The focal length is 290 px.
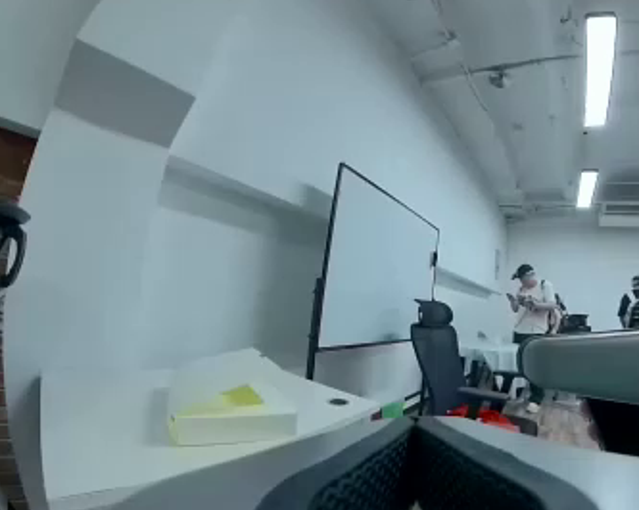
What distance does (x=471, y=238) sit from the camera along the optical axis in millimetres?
3205

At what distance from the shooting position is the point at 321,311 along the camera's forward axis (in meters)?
1.269

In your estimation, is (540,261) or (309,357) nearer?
(309,357)

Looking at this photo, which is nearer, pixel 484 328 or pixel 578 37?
pixel 578 37

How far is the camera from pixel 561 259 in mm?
3797

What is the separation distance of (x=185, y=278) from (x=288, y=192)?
1.868ft

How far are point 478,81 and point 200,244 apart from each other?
255.9cm

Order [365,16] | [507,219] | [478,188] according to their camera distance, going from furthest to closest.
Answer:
1. [507,219]
2. [478,188]
3. [365,16]

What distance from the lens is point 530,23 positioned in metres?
1.397

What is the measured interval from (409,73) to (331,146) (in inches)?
50.72

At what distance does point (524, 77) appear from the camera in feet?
6.494

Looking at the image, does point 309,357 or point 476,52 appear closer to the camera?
point 309,357

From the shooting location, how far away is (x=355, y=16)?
5.381 feet

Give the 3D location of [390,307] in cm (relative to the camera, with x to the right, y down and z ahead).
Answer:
(41.0, 31.4, 165.3)

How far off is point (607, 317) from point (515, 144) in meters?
3.266

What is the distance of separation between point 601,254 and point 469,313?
114.56 inches

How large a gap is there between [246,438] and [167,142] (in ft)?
2.944

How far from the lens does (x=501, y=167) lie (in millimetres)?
3311

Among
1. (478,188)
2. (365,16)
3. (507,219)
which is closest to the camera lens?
(365,16)

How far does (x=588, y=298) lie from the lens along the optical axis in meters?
3.345

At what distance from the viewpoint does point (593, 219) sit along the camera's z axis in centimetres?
354.8

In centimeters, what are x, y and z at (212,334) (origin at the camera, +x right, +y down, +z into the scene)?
(-46.7, 32.9, 123.7)

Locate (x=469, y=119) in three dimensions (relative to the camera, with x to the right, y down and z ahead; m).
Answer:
(1.498, -1.488, 2.643)
